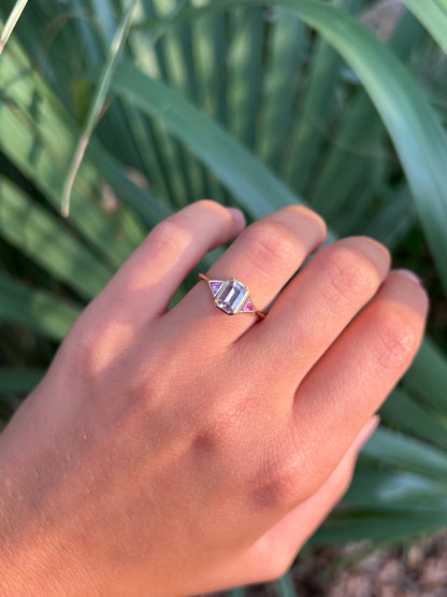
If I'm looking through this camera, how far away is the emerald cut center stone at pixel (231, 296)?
I'd estimate 8.1 in.
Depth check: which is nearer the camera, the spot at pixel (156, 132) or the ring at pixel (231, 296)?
The ring at pixel (231, 296) is in front.
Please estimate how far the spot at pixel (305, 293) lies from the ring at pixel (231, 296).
I'd say 0.8 in.
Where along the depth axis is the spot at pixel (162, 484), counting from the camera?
8.2 in, roughly.
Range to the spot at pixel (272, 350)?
The spot at pixel (272, 350) sits about 8.1 in away.
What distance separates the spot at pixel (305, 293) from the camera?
The camera is 8.3 in from the spot at pixel (305, 293).
